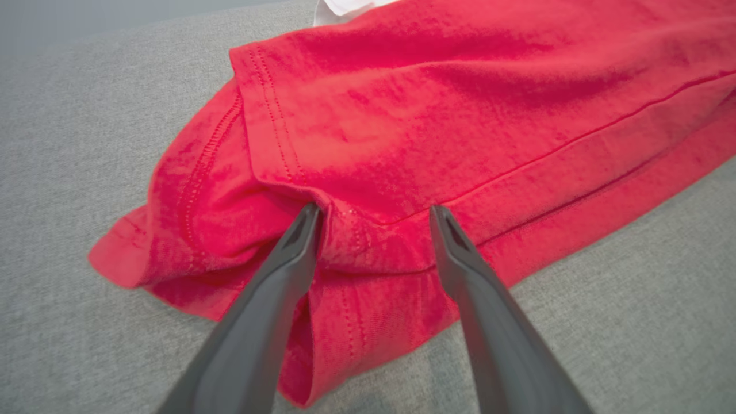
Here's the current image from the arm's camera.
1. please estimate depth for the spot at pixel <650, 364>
The depth is 11.5 centimetres.
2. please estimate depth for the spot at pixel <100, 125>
Depth: 16.3 centimetres.
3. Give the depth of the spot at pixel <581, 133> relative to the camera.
I'd estimate 15.2 centimetres.
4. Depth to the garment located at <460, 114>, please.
Approximately 14.4 centimetres.
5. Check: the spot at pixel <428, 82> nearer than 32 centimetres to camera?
Yep.
